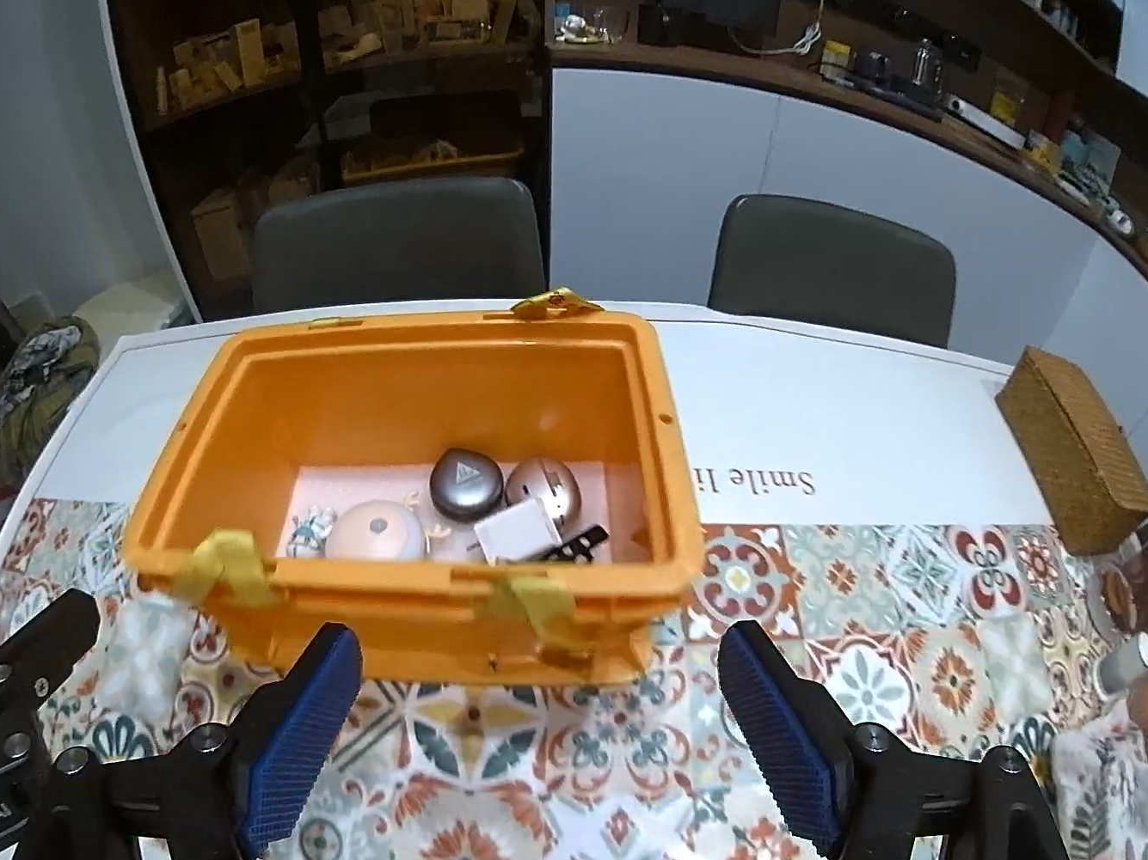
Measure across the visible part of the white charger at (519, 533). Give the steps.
True size ≈ 5.1 cm
Endpoints: (481, 551), (551, 518)
Size in the image = √((551 − 481)² + (551 − 518)²) = 77 px
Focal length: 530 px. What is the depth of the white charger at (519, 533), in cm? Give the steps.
Distance from the camera = focal length × true size / size in the image = 530 × 5.1 / 77 = 35.1 cm
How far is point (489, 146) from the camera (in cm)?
93.0
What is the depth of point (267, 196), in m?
0.952
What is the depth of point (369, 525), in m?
0.345
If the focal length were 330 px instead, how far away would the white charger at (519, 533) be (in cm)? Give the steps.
Distance from the camera = focal length × true size / size in the image = 330 × 5.1 / 77 = 21.9 cm
